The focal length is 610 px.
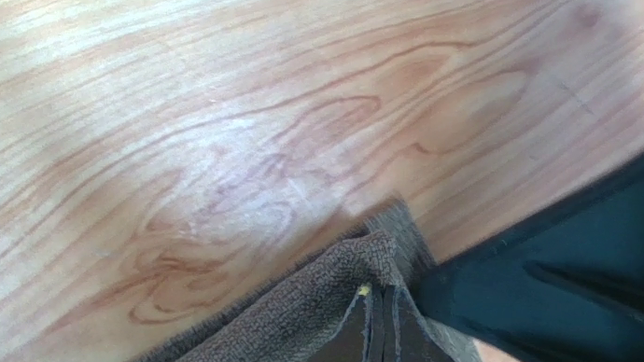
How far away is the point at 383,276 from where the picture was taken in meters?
0.164

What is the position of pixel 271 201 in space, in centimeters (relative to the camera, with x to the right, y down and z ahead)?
(-1.3, 0.5, 15.7)

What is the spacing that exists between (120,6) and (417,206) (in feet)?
0.296

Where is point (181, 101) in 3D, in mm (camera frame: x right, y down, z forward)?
(-32, -18, 147)

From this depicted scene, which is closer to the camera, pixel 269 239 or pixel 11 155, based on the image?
pixel 11 155

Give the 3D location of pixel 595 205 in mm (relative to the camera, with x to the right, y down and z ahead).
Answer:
(61, 5, 130)

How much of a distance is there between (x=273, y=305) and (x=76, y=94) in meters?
0.067

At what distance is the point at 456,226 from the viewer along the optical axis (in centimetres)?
17.8

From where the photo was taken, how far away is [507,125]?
182 millimetres

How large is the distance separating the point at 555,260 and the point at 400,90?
0.205 ft

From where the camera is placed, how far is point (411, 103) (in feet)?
0.556

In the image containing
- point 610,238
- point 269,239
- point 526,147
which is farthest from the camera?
point 526,147

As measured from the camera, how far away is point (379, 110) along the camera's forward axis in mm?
166

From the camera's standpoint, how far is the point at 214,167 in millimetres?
151

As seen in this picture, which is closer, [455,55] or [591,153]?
[455,55]

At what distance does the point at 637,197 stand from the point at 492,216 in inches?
2.43

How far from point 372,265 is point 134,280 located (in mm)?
60

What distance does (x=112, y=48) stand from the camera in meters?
0.141

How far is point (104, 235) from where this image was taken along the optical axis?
14.3cm

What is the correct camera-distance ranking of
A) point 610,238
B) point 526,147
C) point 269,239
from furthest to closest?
point 526,147 > point 269,239 > point 610,238

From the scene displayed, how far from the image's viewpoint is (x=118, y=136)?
14.2 cm

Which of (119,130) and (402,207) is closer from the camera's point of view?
(119,130)

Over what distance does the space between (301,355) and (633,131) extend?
13.8cm
